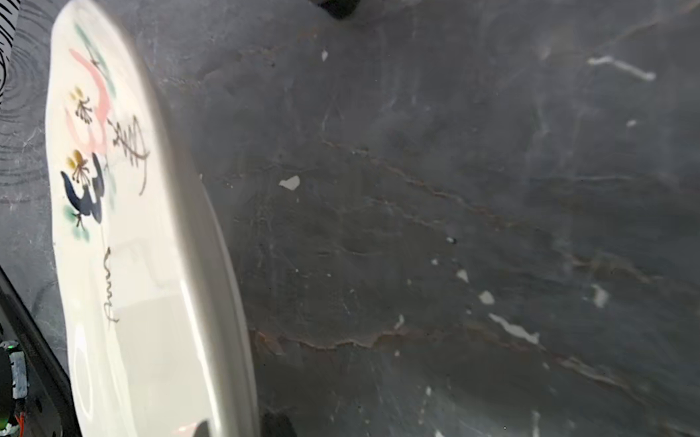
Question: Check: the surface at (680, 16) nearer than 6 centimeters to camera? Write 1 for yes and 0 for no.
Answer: 0

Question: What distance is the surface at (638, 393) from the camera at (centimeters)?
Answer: 13.5 centimeters

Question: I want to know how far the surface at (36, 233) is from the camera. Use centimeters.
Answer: 35.4 centimeters

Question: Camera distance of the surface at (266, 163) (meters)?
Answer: 0.206 meters

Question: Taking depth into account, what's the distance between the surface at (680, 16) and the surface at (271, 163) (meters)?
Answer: 0.140 meters

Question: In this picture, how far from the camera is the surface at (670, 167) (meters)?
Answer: 0.134 meters

